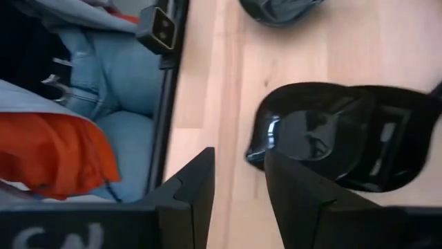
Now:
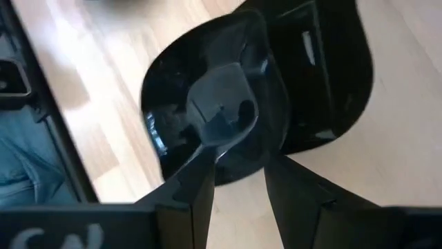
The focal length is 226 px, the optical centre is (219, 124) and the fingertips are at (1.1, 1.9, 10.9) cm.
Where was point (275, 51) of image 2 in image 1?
[369, 125]
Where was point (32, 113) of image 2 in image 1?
[160, 61]
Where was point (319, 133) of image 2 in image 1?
[367, 184]
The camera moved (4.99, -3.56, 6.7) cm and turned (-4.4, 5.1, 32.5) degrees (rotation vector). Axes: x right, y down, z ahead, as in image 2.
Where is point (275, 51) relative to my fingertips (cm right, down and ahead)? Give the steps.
In image 1: (369, 125)
Lens distortion: small
With the camera's turn undone = (369, 125) rotated by (4.4, -5.1, -32.5) degrees = (318, 36)
Disparity in x = 318 - 275 = 43 px
Pixels from centre = 318 - 219 = 99 px
Depth = (focal length * move right - pixels from centre * move ahead) / disparity = (226 * 4.99 - 99 * 6.7) / 43 = (1127.74 - 663.3) / 43 = 464.44 / 43 = 10.8 cm
Right of the camera = (x - centre x) * depth / focal length = (275 - 219) * 10.8 / 226 = 2.7 cm
Down from the camera = (y - centre y) * depth / focal length = (51 - 124) * 10.8 / 226 = -3.5 cm
From the fingertips = (right, down, depth) - fingertips = (2.7, -3.5, 10.8) - (1.1, 1.9, 10.9) = (1.6, -5.4, -0.1) cm
Would closing now pinch that exact spot? no
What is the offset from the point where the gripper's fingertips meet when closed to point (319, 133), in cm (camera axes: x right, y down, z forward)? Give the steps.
In image 1: (367, 184)
Lens distortion: small
With the camera's turn undone = (367, 184) rotated by (4.4, -5.1, -32.5) degrees = (344, 86)
Disparity in y = 86 - 133 = -47 px
Pixels from centre = 86 - 124 = -38 px
Depth = (focal length * move down - pixels from centre * move ahead) / disparity = (226 * (-3.56) - (-38) * 6.7) / (-47) = (-804.56 - (-254.6)) / (-47) = -549.96 / (-47) = 11.7 cm
Right of the camera = (x - centre x) * depth / focal length = (319 - 219) * 11.7 / 226 = 5.2 cm
Down from the camera = (y - centre y) * depth / focal length = (133 - 124) * 11.7 / 226 = 0.5 cm
From the fingertips = (right, down, depth) - fingertips = (5.2, 0.5, 11.7) - (1.1, 1.9, 10.9) = (4.1, -1.4, 0.8) cm
Would closing now pinch that exact spot? maybe
